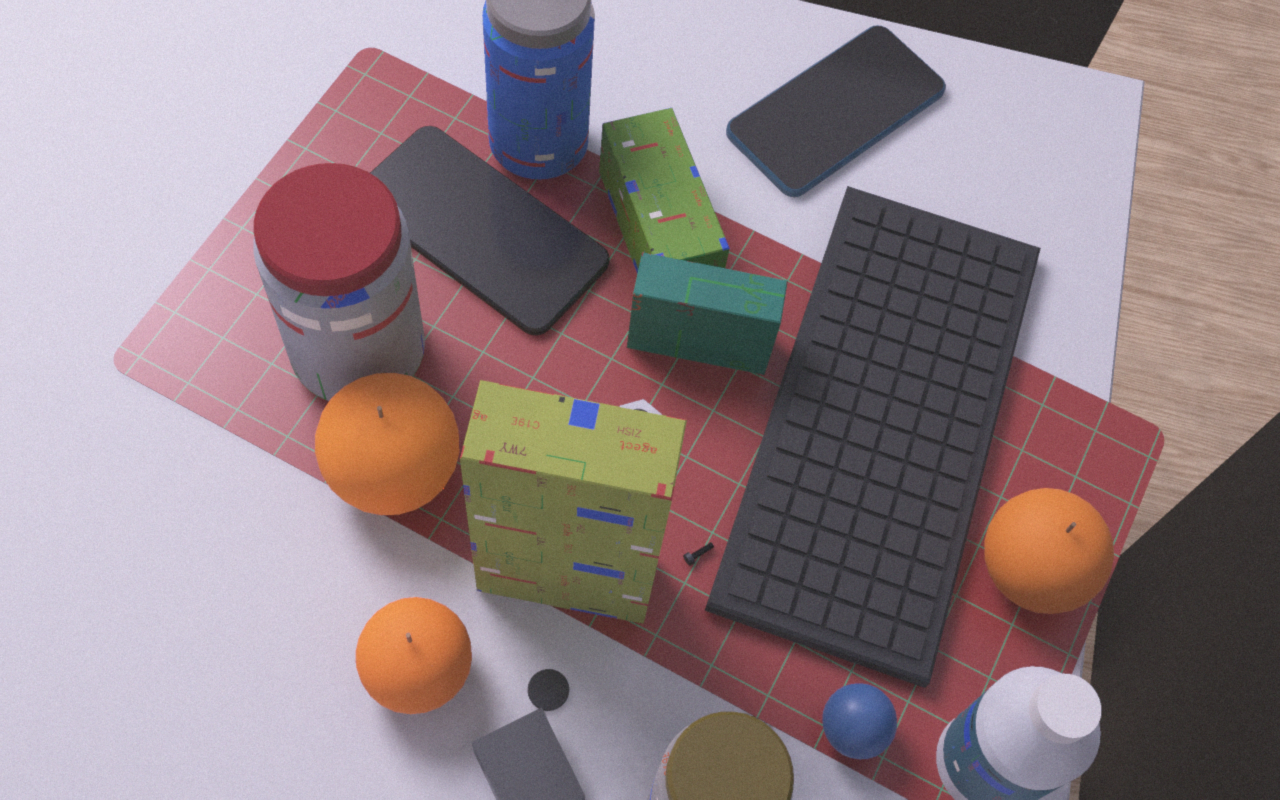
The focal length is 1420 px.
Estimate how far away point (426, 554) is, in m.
0.808
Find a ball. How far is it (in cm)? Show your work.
Position in the image: (859, 721)
Edges: (832, 694), (886, 747)
Span in the image = sqrt((886 - 832)**2 + (747 - 694)**2) = 76 px
Real span ~ 3.9 cm
Depth = focal length * real span / span in the image = 1420 * 3.9 / 76 = 72.9 cm
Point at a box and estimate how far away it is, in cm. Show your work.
Position in the image: (568, 498)
Edges: (463, 482), (666, 522)
Span in the image = sqrt((666 - 463)**2 + (522 - 482)**2) = 207 px
Real span ~ 9.5 cm
Depth = focal length * real span / span in the image = 1420 * 9.5 / 207 = 65.2 cm
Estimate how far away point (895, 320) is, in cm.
87.4
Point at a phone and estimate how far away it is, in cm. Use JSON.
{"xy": [835, 110], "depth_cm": 95.2}
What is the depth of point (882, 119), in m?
0.952
